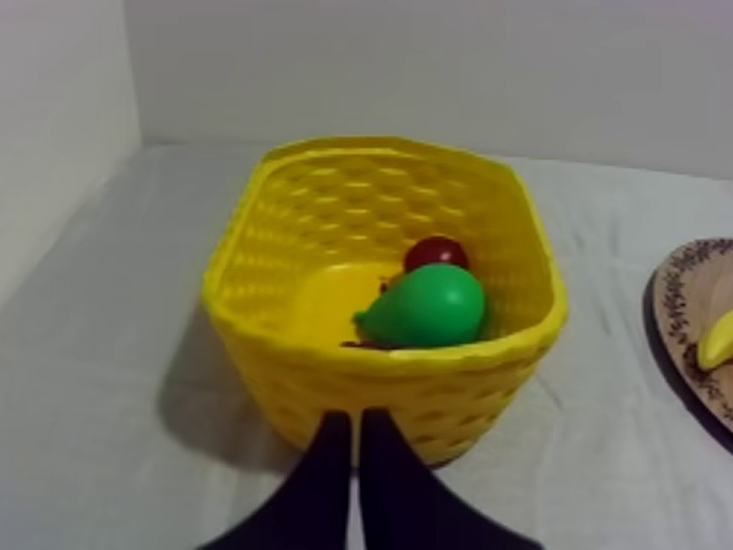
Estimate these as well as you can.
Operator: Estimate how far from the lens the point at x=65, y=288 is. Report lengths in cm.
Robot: approximately 43.0cm
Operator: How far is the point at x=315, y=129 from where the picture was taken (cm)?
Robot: approximately 66.2cm
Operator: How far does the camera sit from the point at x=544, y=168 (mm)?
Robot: approximately 624mm
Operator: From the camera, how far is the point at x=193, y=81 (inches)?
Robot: approximately 25.0in
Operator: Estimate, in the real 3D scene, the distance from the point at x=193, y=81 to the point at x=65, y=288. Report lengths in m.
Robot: approximately 0.323m
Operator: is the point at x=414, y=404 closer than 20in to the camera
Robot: yes
